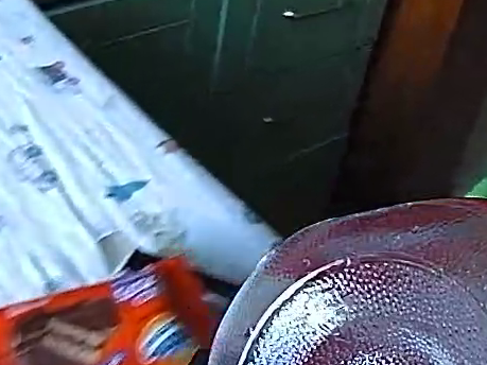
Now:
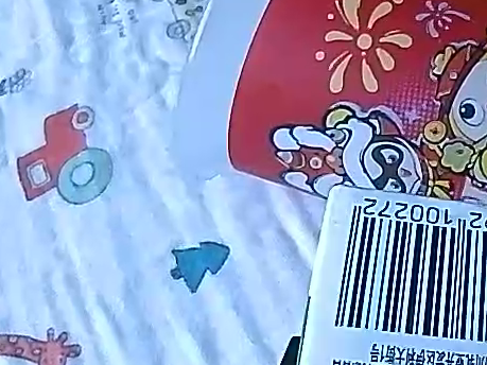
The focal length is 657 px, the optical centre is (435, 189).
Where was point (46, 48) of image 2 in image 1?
out of view
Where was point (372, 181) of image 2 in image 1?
out of view
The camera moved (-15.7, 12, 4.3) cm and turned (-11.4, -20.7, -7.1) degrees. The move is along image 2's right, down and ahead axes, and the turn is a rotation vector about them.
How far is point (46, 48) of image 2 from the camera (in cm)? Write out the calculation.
Match in image 1: out of view, so can't triangulate
Depth by eye ≈ 23.1 cm
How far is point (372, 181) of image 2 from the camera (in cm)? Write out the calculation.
Match in image 1: out of view, so can't triangulate
Depth by eye ≈ 15.8 cm
